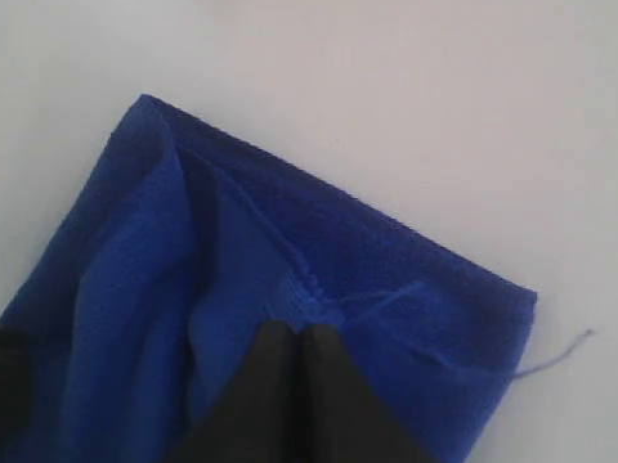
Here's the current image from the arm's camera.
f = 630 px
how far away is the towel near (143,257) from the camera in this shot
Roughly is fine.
I'd estimate 21 cm.
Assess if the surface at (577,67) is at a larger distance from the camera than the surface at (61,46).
No
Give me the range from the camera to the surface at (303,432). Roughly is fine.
The camera is 10 cm from the surface at (303,432).
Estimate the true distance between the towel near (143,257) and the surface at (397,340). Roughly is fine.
Best guess: 9 cm.
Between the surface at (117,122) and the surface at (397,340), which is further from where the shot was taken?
The surface at (117,122) sits farther back.
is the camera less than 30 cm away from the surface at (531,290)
Yes
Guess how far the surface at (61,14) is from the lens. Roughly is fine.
Around 28 cm.
